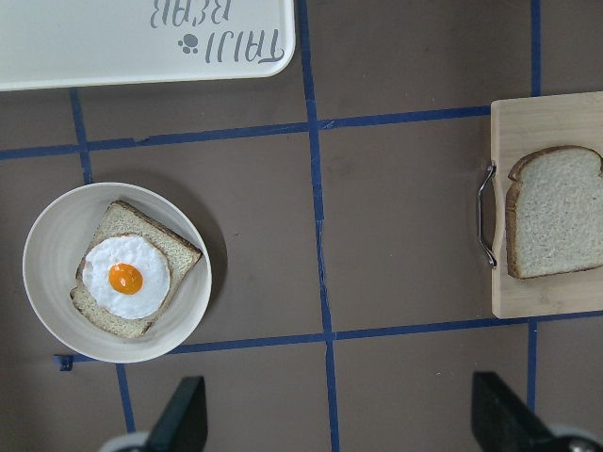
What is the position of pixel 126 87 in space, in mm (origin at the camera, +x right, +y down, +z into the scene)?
(-183, -144, 453)

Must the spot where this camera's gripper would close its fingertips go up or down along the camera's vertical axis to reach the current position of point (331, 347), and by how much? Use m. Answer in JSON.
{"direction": "down", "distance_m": 0.084}

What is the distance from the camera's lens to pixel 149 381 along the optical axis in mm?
514

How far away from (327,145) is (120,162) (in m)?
0.22

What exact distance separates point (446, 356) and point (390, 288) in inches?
4.23

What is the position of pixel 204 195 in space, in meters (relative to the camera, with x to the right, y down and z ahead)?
(-0.107, -0.033, 0.474)

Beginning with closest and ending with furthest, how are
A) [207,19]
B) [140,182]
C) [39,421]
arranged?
1. [207,19]
2. [140,182]
3. [39,421]

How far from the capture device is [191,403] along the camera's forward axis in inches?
5.06

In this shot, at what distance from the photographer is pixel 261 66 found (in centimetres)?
44.8

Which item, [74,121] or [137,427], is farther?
[137,427]

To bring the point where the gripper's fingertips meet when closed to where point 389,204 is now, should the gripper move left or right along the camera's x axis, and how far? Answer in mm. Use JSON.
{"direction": "right", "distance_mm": 82}

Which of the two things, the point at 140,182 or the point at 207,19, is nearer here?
the point at 207,19

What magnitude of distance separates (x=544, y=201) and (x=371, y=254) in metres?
0.19

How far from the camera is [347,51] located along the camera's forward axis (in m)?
0.45

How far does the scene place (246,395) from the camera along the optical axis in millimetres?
518

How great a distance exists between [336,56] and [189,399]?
0.40 metres

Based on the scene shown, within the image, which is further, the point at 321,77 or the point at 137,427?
the point at 137,427

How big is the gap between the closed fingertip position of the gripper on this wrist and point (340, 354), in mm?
362

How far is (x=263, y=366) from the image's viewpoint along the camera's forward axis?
1.677ft

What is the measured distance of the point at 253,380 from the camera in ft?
1.69

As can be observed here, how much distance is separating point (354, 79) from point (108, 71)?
25.2cm

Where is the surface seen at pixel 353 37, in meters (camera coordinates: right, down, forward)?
(0.051, -0.193, 0.446)

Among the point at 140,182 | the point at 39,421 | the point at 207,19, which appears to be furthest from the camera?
the point at 39,421

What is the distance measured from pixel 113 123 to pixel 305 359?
33.5cm

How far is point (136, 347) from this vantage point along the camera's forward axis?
0.49 meters

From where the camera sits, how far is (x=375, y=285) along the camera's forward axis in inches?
19.46

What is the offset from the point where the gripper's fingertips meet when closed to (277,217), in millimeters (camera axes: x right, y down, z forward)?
(-40, -66, 319)
